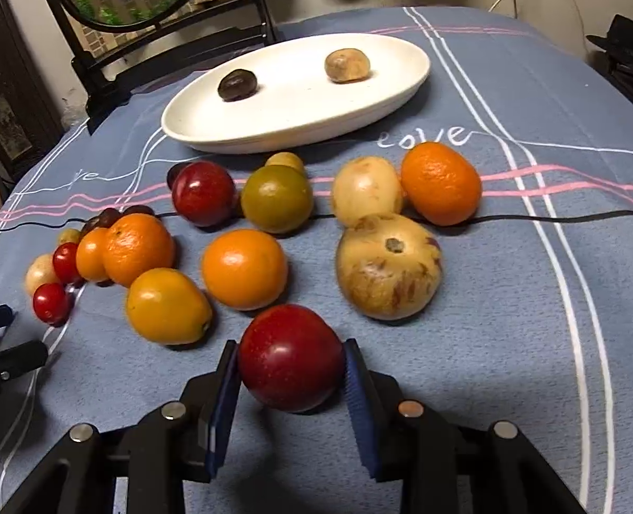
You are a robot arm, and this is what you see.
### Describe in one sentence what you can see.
A black two-fingered gripper reaches toward a round dark red fruit on a blue patterned cloth, with various other fruits spread around and a white oval plate behind them.

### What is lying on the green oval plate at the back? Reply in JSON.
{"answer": "one dark brown oval item and one tan roundish item", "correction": "the oval plate is white, not green"}

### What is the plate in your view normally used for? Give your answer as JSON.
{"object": "plate", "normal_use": "holding or serving food"}

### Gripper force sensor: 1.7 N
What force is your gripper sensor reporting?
The gripper force sensor reads 1.7 N.

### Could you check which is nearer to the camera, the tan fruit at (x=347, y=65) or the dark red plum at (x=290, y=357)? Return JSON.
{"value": "dark red plum"}

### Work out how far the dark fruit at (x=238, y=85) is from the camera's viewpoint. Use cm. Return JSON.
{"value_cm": 29.6}

